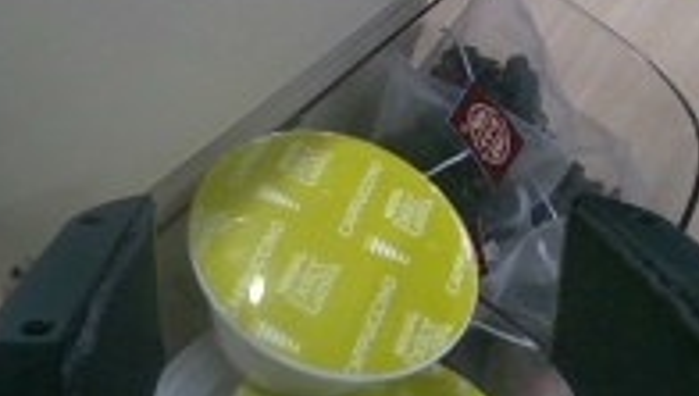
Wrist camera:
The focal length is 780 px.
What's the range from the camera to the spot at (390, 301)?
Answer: Maybe 14 cm.
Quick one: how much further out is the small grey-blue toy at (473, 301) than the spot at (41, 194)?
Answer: I can't answer that: there isn't a small grey-blue toy in the photo.
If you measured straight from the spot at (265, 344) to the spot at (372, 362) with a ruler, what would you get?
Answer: Just about 2 cm.
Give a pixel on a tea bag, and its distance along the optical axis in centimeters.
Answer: (486, 112), 20 cm
